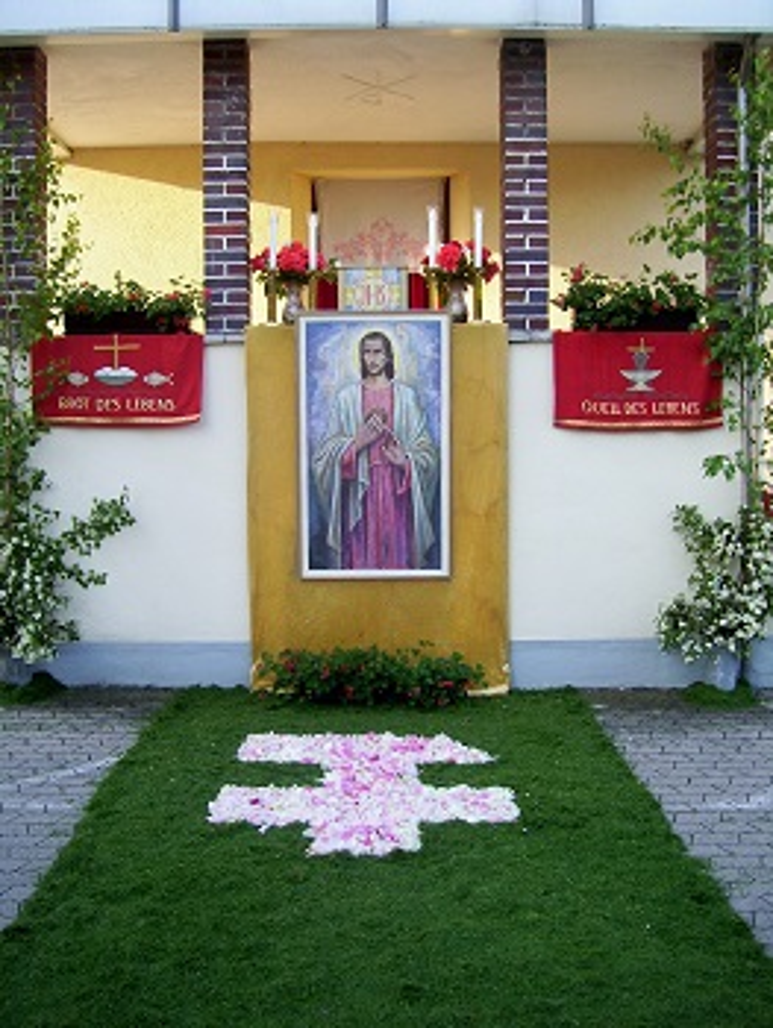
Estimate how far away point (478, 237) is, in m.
6.322
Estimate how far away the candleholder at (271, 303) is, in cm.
637.7
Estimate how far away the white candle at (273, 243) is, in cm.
634.5
